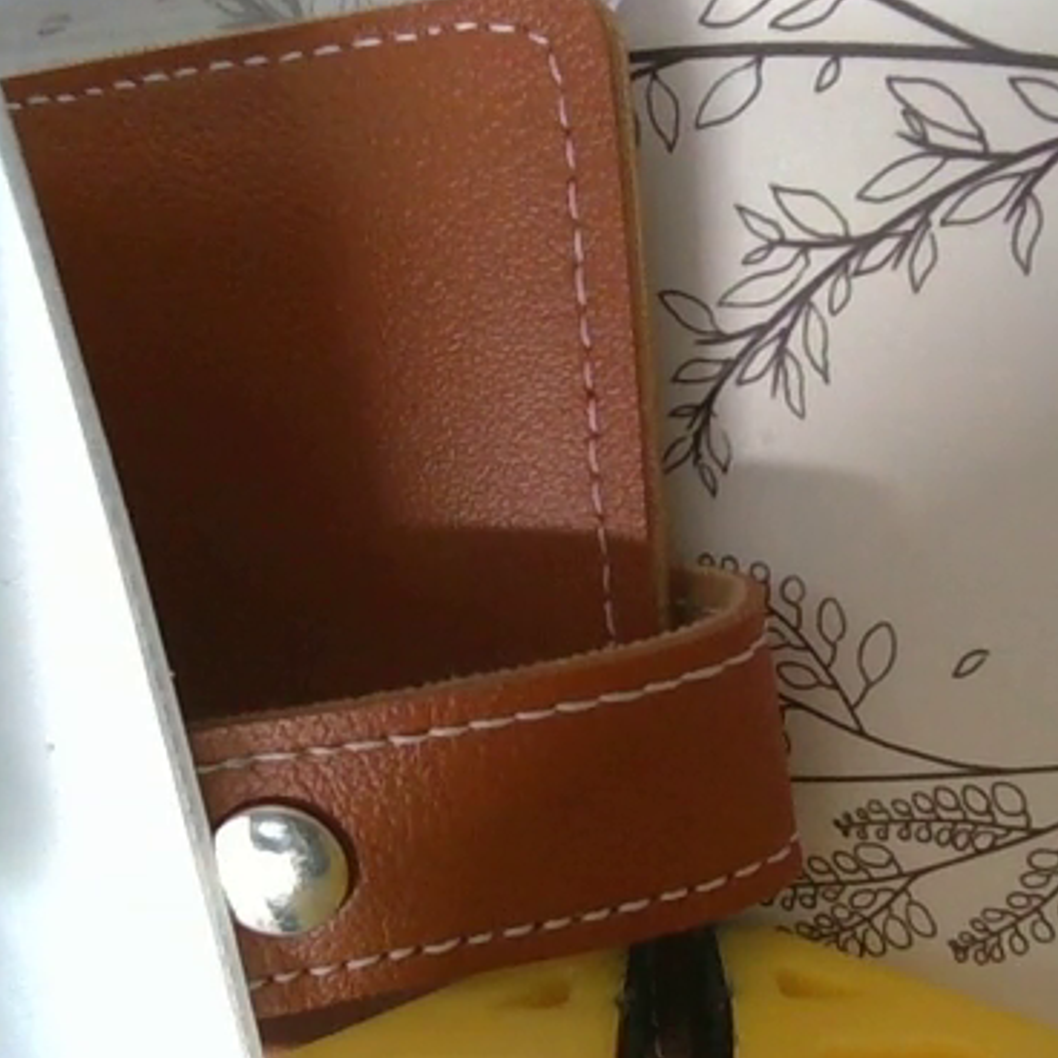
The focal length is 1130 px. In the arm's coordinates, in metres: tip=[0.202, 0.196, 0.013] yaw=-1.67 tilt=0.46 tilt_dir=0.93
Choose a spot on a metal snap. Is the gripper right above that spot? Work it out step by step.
Metal snap: at (283, 869)
Going straight down, the gripper lands at: (675, 978)
Gap right in the image ≈ -0.017 m
Gap up in the image ≈ 0.019 m
Image right, in the arm's axes = (cos(yaw), sin(yaw)) = (cos(-1.67), sin(-1.67)) = (-0.099, -0.995)
Image up, in the arm's axes = (-sin(yaw), cos(yaw)) = (0.995, -0.099)
Move = gap right * image right + gap up * image up = -0.017 * (-0.099, -0.995) + 0.019 * (0.995, -0.099) = (0.021, 0.015) m
Goal = tip + move = (0.202, 0.196) + (0.021, 0.015) = (0.223, 0.211) m
Length of the move = sqrt(0.021^2 + 0.015^2) = 0.026 m
Lined up (within 0.02 m)? 0.026 >= 0.02, so no
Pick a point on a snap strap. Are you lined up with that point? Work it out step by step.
Snap strap: at (484, 815)
Going straight down, the gripper lands at: (675, 978)
Gap right in the image ≈ -0.006 m
Gap up in the image ≈ 0.022 m
Image right, in the arm's axes = (cos(yaw), sin(yaw)) = (cos(-1.67), sin(-1.67)) = (-0.099, -0.995)
Image up, in the arm's axes = (-sin(yaw), cos(yaw)) = (0.995, -0.099)
Move = gap right * image right + gap up * image up = -0.006 * (-0.099, -0.995) + 0.022 * (0.995, -0.099) = (0.022, 0.004) m
Goal = tip + move = (0.202, 0.196) + (0.022, 0.004) = (0.224, 0.200) m
Length of the move = sqrt(0.022^2 + 0.004^2) = 0.022 m
Lined up (within 0.02 m)? 0.022 >= 0.02, so no
